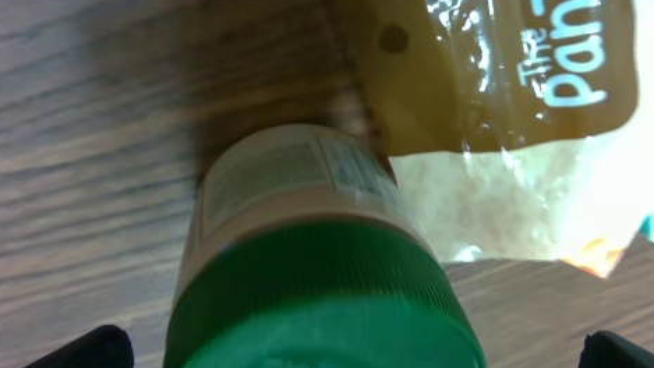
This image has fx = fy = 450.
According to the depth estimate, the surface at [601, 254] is 13.9 cm from the camera.
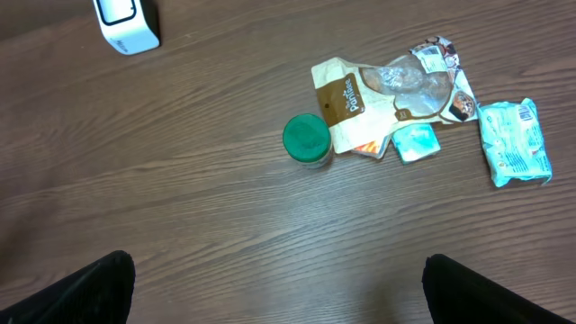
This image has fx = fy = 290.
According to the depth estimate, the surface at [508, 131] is 40.2 cm from the camera.
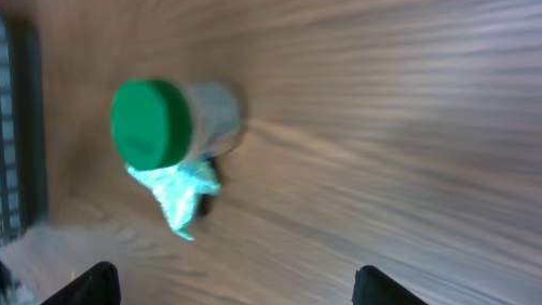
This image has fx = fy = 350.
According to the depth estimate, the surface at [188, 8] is 31.0 cm from the camera.
